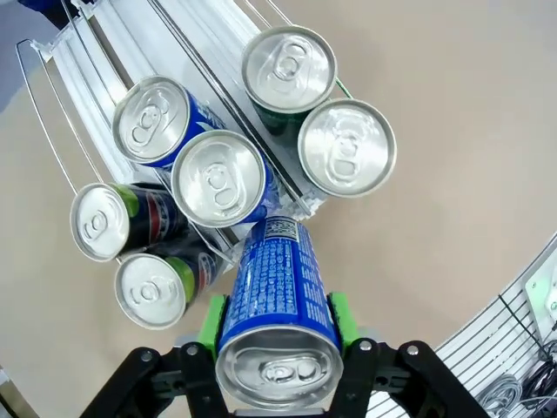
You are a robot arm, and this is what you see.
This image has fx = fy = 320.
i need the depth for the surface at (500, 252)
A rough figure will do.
~301 millimeters

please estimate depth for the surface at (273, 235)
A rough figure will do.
~179 millimeters

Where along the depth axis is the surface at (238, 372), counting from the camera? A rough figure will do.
~101 millimeters

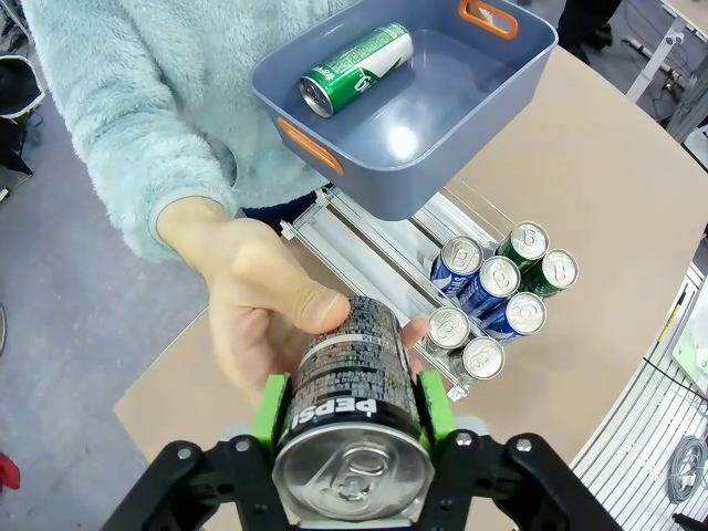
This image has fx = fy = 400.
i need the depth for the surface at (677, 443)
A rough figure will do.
~605 millimeters

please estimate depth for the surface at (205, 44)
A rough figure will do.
~353 millimeters

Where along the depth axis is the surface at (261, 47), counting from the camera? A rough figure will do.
~377 millimeters

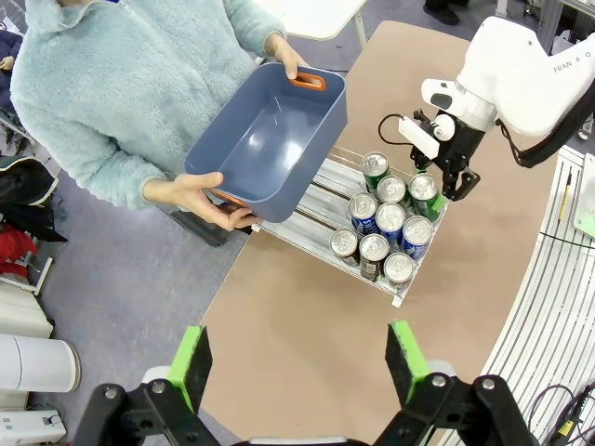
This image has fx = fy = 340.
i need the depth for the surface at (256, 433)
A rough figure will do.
~640 millimeters

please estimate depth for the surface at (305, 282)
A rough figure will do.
~715 millimeters

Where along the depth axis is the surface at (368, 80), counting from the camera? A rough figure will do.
~826 millimeters

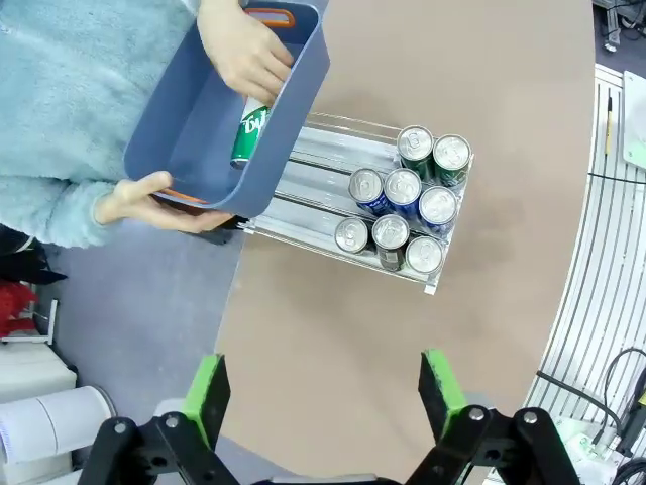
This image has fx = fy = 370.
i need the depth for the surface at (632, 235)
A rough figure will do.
~583 millimeters

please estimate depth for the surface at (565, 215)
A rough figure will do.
~529 millimeters

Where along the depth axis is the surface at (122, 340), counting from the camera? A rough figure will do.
~1952 millimeters

